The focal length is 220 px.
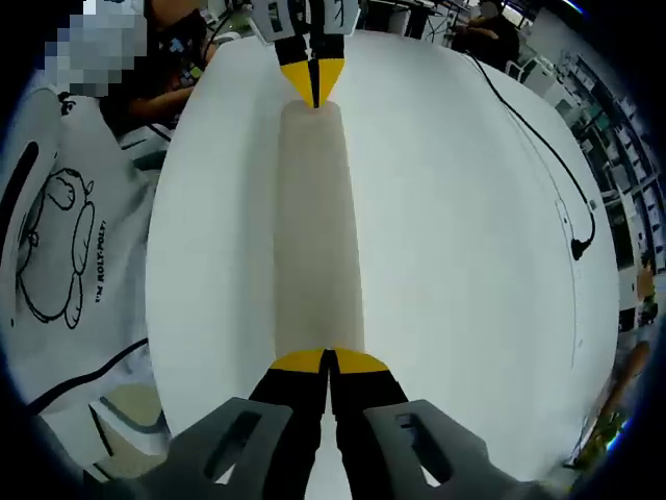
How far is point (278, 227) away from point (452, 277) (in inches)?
5.98

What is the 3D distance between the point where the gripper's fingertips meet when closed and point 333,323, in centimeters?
1.4

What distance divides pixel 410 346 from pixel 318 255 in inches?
4.03

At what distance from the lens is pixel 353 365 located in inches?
3.41

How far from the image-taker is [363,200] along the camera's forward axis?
0.182 meters

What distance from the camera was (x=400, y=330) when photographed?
0.518 feet

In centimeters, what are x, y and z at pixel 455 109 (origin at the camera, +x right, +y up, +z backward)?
(17.9, 20.1, -23.1)

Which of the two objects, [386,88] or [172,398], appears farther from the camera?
[386,88]

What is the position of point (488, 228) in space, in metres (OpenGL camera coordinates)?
(0.165, 0.022, -0.186)

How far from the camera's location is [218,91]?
0.708 ft

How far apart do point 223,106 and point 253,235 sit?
0.185 m

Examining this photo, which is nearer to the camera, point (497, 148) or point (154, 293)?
point (154, 293)

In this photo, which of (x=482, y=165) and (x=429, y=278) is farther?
(x=482, y=165)

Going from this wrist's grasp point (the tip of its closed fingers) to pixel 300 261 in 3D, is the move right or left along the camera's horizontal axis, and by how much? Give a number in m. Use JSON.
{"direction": "left", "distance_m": 0.032}

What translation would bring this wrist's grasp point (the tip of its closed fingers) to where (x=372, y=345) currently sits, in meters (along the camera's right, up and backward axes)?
(0.020, -0.018, -0.027)

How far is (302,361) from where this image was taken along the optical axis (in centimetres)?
8.9

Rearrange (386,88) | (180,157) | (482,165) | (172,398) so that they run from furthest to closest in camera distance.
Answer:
(386,88)
(482,165)
(180,157)
(172,398)

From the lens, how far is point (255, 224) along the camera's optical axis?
0.172 metres

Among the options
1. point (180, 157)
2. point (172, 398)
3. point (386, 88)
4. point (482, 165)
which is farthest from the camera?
point (386, 88)

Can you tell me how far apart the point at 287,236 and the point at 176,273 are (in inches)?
4.23

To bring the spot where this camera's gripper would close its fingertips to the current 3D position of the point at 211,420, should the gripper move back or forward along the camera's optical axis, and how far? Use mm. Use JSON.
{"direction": "back", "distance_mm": 84}

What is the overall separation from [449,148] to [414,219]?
11.3 centimetres

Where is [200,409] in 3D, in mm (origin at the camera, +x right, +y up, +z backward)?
(-113, -139, -127)

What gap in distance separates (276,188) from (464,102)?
1.054 feet

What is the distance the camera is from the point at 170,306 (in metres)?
0.148

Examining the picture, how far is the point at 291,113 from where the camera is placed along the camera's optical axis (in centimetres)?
17.7

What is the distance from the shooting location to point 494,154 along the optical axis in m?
0.216
